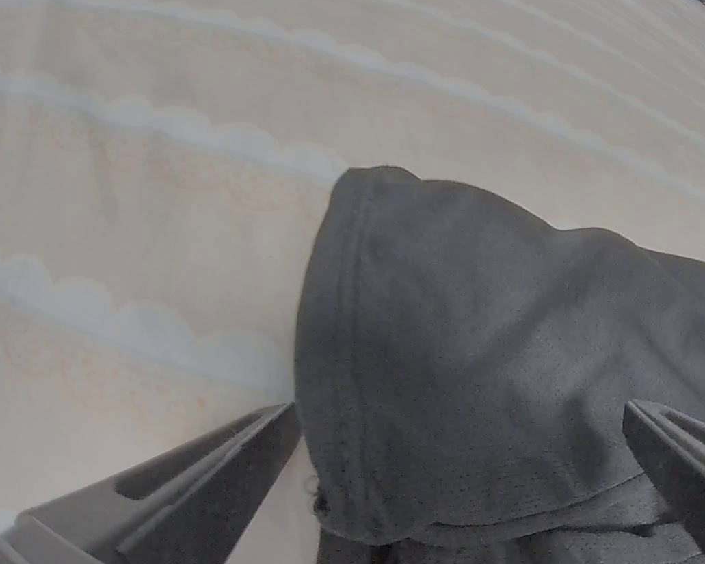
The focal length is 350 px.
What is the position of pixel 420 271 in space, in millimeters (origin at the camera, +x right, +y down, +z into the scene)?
(22, -3, 115)

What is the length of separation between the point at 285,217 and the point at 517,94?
0.498 feet

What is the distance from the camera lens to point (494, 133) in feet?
0.518

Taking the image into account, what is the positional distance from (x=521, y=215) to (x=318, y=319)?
8.7 centimetres

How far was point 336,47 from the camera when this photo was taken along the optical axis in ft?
0.549

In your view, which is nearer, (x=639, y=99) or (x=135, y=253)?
(x=135, y=253)

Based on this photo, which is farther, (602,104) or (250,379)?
(602,104)

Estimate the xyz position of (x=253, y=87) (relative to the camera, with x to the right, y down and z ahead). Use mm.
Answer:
(-49, -85, 150)

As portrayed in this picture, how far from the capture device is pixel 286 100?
0.149m

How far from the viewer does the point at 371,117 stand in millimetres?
151

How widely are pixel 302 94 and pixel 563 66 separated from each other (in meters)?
0.191

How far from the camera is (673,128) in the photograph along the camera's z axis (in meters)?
0.195

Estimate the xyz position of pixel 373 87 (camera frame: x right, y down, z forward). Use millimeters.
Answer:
(6, -93, 159)

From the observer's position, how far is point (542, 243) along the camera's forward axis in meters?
0.125

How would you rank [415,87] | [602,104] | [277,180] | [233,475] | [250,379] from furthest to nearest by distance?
[602,104], [415,87], [277,180], [250,379], [233,475]

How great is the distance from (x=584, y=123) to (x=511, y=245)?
12.8cm

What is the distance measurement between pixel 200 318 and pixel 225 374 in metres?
0.019

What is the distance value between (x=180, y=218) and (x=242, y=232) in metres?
0.023

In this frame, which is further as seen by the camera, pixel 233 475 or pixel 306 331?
pixel 306 331

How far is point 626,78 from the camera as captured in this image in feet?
0.687

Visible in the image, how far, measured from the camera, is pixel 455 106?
0.161m

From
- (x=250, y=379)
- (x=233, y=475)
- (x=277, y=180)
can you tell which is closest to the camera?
(x=233, y=475)

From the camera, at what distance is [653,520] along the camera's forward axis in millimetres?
86
